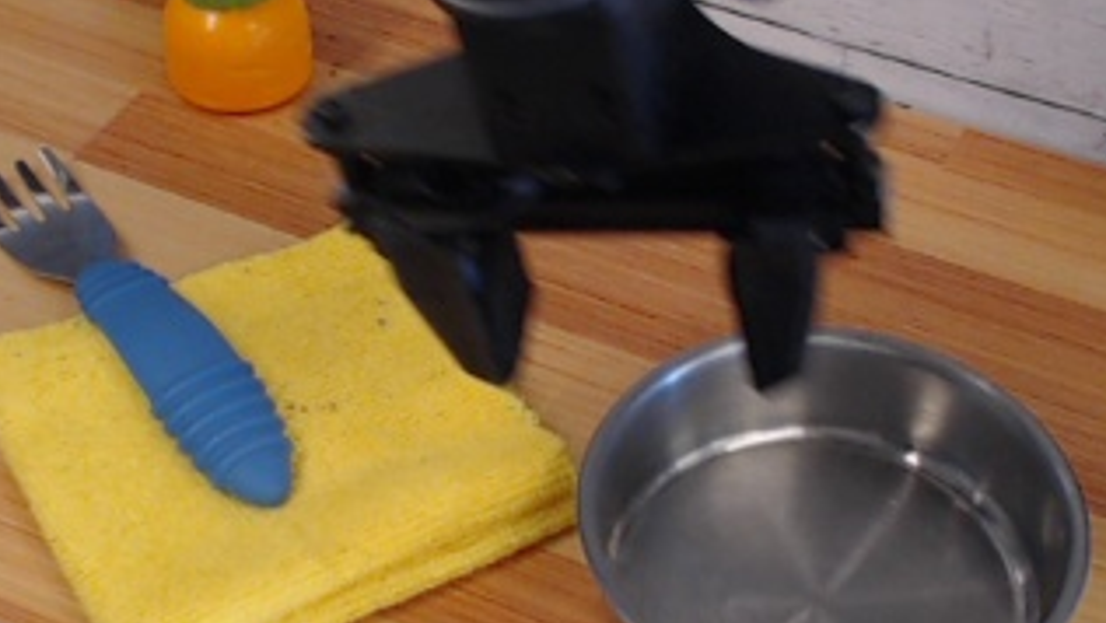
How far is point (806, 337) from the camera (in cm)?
39.1
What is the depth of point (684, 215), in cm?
38.0
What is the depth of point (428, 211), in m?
0.38
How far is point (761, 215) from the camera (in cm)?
36.7
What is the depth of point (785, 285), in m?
0.38
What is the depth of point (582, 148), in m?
0.36
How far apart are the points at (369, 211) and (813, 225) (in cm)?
8.3
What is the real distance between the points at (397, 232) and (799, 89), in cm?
7.7
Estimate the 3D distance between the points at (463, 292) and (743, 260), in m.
0.05
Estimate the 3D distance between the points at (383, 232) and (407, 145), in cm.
1.9
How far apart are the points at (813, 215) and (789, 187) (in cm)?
0.7
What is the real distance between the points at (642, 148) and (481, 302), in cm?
5.8
